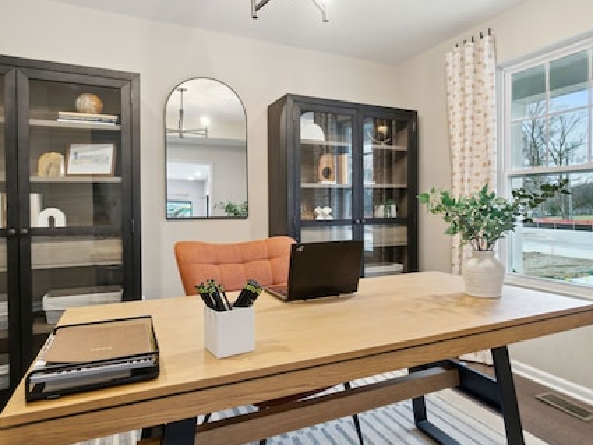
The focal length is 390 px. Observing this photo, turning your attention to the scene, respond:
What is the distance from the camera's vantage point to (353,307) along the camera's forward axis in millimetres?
1408

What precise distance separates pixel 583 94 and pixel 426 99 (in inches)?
49.3

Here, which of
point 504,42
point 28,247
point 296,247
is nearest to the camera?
point 296,247

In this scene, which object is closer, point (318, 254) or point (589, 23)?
point (318, 254)

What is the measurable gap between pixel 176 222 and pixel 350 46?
6.67 ft

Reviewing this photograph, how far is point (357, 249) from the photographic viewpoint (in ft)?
4.97

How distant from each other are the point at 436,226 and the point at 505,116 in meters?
1.02

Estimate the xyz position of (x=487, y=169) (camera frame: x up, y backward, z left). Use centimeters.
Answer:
(38, -276, -139)

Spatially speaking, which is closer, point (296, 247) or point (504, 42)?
point (296, 247)

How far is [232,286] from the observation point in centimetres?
188

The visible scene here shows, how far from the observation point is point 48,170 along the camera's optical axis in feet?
7.86

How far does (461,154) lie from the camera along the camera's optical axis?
2.94m

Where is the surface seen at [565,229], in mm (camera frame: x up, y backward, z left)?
(-45, -2512, -1789)

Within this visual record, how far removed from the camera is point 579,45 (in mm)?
2346

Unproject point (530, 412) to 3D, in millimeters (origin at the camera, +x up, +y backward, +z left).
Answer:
(-1083, -2200, -1344)

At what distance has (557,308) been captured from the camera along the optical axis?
1.36m

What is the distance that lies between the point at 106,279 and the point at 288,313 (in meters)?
1.62

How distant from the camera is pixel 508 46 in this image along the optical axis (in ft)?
8.74

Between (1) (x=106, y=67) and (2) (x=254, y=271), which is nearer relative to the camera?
(2) (x=254, y=271)

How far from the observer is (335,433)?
6.80ft

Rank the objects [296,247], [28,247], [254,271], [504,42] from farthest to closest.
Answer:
[504,42] → [28,247] → [254,271] → [296,247]

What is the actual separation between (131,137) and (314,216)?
1.40 metres

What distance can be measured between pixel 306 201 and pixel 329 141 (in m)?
0.53
